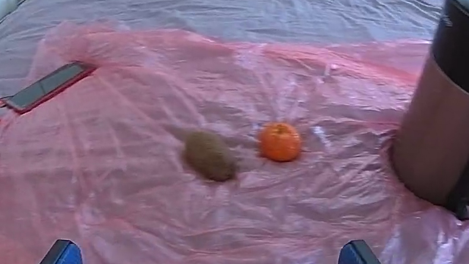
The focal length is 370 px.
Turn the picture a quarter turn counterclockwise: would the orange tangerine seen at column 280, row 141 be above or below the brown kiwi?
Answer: Above
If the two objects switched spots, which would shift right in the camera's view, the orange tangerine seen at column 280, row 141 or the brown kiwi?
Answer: The brown kiwi
